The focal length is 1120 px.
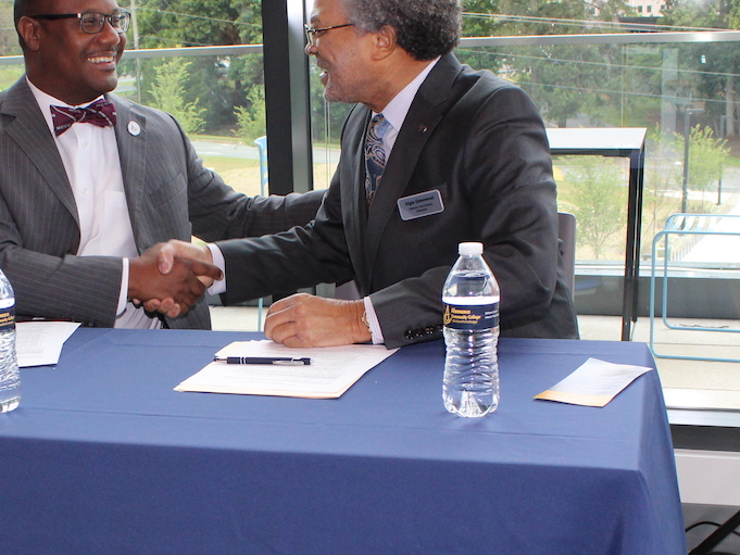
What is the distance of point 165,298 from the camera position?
2452mm

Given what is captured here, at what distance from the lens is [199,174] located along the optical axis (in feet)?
9.87

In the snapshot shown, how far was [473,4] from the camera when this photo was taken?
132 inches

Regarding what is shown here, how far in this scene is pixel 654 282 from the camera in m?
3.44

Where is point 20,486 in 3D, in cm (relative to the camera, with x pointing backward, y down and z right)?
(-145, 28, -47)

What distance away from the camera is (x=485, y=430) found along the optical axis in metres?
1.49

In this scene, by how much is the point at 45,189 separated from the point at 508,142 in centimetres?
107

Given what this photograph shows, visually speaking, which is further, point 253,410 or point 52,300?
point 52,300

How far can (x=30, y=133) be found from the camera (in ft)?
8.44

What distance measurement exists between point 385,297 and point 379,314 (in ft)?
0.12

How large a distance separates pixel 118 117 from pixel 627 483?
181cm

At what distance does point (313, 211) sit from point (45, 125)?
715 millimetres

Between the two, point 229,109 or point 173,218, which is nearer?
point 173,218

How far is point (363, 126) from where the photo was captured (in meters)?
2.52

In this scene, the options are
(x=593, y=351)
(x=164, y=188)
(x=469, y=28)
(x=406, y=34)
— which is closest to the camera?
(x=593, y=351)

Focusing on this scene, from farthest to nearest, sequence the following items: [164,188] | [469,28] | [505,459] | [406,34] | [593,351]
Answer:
1. [469,28]
2. [164,188]
3. [406,34]
4. [593,351]
5. [505,459]

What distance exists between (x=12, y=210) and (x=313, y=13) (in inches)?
32.5

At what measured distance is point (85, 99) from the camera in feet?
8.75

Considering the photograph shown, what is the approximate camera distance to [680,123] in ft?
11.0

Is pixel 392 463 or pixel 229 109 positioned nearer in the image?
pixel 392 463

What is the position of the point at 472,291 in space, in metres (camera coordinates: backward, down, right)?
(-1.74, 0.02, 0.15)

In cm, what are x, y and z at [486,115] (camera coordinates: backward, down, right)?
(-223, -31, 22)

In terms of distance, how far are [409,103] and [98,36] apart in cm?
78
